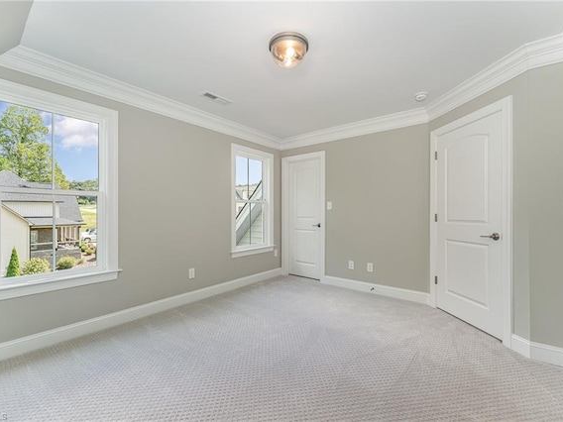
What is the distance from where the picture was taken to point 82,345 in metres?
2.27

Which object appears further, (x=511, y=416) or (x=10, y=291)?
(x=10, y=291)

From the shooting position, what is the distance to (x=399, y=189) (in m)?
3.55

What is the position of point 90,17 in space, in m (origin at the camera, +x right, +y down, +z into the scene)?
(-1.23, -1.25, 1.75)

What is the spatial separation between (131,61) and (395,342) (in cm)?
330

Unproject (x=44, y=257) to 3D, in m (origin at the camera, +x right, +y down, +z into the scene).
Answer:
(-2.03, 0.39, 2.31)

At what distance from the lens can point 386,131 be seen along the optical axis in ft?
12.0

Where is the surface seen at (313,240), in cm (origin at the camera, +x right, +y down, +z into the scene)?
(54, 49, 450)

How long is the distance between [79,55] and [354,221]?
352cm

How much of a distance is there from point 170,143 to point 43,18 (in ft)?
4.91

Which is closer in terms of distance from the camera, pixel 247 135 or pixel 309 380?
pixel 309 380

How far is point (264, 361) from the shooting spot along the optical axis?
206 centimetres

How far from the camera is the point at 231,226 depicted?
3906mm

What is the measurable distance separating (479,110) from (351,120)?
1.50 meters

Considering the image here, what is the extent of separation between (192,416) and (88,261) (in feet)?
6.06

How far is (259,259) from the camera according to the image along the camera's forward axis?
4.37 m

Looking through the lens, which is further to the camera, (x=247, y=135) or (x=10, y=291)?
(x=247, y=135)

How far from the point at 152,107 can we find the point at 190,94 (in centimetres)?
47

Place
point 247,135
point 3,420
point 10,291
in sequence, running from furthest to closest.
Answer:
point 247,135 → point 10,291 → point 3,420

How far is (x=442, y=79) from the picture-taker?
2561 millimetres

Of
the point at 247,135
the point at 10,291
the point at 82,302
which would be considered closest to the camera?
the point at 10,291

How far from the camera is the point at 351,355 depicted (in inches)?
84.3

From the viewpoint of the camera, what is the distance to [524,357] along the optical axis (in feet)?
6.88
